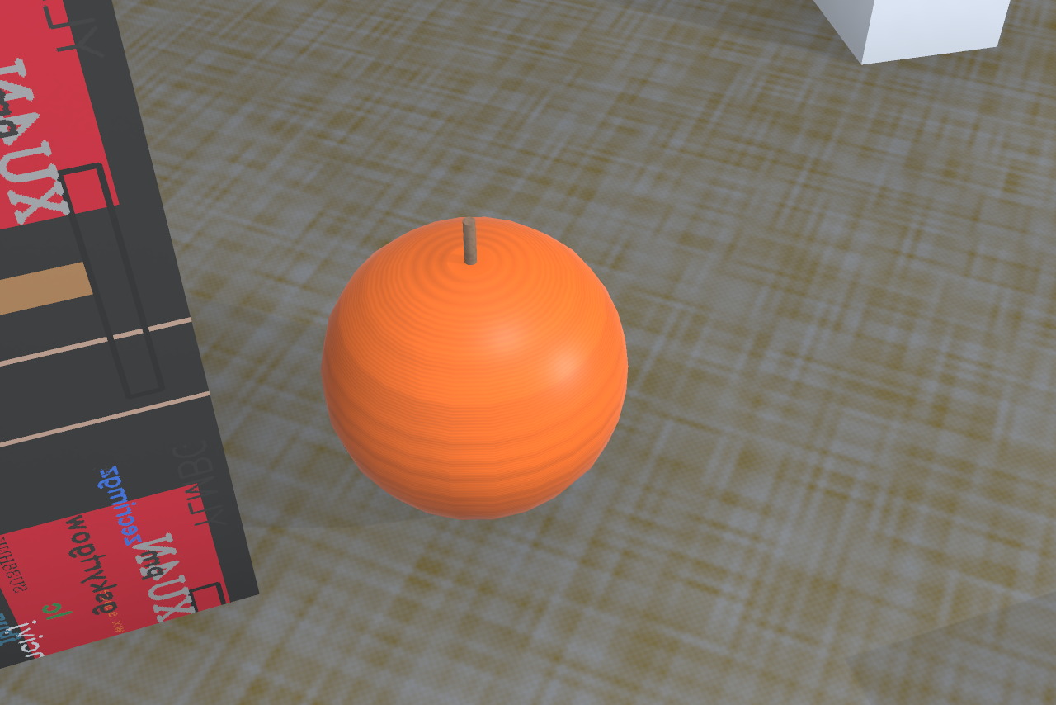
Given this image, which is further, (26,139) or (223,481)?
(223,481)

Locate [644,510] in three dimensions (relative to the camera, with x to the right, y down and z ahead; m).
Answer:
(0.026, 0.035, 0.291)

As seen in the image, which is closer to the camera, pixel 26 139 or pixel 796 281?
pixel 26 139

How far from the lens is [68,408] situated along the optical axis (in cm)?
22.3

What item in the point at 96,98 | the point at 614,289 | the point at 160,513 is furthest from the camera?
the point at 614,289

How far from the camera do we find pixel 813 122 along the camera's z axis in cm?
39.6

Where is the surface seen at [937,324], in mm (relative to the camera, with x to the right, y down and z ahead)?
(103, -7, 333)

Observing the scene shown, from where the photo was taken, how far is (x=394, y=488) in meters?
0.27

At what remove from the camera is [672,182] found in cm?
37.5

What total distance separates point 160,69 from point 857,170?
0.712 ft

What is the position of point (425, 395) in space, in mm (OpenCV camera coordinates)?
(-19, 8, 250)

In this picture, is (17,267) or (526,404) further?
(526,404)

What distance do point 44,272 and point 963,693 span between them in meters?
0.19

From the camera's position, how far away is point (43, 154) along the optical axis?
190 millimetres

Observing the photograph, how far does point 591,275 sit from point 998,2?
21.5 centimetres

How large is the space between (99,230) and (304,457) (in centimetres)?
11.0

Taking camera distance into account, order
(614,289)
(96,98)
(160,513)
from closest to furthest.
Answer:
1. (96,98)
2. (160,513)
3. (614,289)

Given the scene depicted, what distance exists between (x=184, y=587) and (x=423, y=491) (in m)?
0.05

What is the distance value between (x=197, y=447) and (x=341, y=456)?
0.215 ft

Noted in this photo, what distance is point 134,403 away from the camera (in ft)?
0.75

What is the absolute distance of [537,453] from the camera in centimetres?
25.6

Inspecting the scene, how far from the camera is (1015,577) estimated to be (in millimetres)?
279

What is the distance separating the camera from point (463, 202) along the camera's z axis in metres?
0.37
